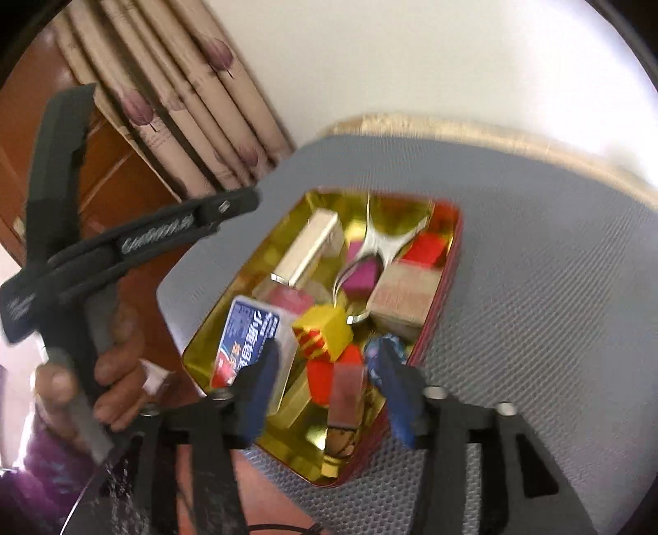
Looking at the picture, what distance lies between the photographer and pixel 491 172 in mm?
260

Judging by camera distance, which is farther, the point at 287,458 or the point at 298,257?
the point at 298,257

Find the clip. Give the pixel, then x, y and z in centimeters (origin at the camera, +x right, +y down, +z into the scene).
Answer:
(381, 243), at (4.8, -3.3, 22.4)

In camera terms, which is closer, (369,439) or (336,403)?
(369,439)

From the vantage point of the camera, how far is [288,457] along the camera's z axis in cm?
14.3

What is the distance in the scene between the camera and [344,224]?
27.9cm

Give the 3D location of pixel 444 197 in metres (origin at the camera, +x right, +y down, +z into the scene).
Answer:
(0.137, -0.096, 0.264)

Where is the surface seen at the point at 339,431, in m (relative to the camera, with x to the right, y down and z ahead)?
(0.008, 0.098, 0.142)

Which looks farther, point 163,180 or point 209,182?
point 209,182

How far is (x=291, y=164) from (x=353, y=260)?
0.35 metres

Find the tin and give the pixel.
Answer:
(442, 263)

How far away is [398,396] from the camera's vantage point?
8.3 cm

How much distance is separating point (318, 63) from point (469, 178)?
471 millimetres

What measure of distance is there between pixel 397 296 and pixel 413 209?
93 millimetres

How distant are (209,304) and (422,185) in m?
0.32

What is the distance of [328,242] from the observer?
0.825 ft

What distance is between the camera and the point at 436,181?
286 mm

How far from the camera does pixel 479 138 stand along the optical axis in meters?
0.31

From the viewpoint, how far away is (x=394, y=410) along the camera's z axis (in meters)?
0.08
